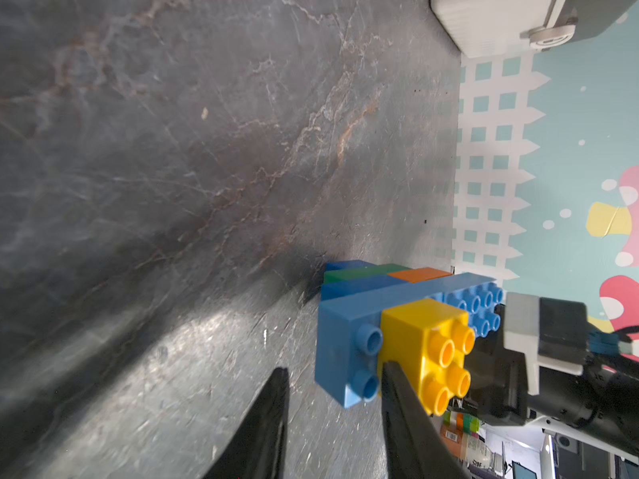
Please report the distance between the lens and the spot at pixel (169, 354).
A. 10.1cm
B. 3.4cm
C. 5.9cm
A
Give me the depth of the spot at pixel (18, 439).
A. 7.2cm
B. 4.7cm
A
From the camera's point of view, is the spot at pixel (532, 237) more than 84cm away?
A. Yes
B. No
B
How far does the spot at pixel (204, 408) lie from the point of view of this shot?
A. 11.6cm
B. 21.4cm
A
Please report the distance between the lens and the spot at pixel (375, 217).
A. 78.0cm
B. 43.7cm
C. 24.5cm
C
The spot at pixel (432, 355) and the spot at pixel (18, 439): distance?
A. 11.6cm
B. 17.7cm
C. 26.8cm
D. 7.6cm
A
How far is the spot at pixel (169, 354) from the spot at pixel (375, 217)?
A. 3.5cm
B. 18.8cm
C. 10.8cm
D. 6.2cm
B
